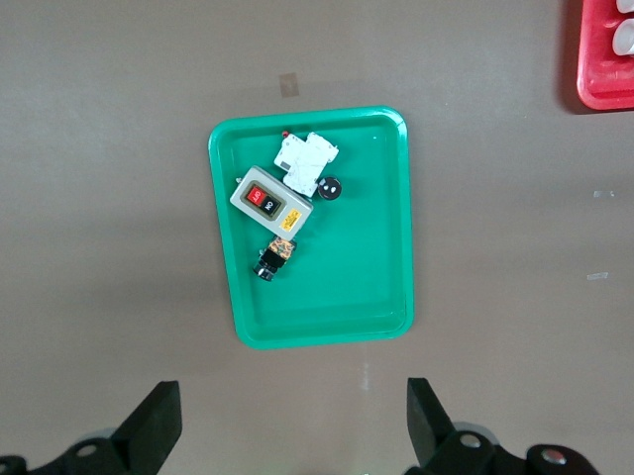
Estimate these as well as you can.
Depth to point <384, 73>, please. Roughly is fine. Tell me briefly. Close to 51 centimetres.
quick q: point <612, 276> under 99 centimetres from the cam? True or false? true
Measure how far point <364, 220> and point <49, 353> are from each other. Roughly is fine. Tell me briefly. Around 54 centimetres.
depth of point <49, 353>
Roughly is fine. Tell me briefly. It's 60 centimetres away.
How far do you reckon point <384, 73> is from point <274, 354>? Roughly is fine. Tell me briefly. 45 centimetres or so.
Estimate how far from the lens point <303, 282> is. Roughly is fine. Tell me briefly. I'd say 58 centimetres.
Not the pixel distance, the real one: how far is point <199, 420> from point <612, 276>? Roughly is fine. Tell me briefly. Estimated: 70 centimetres.
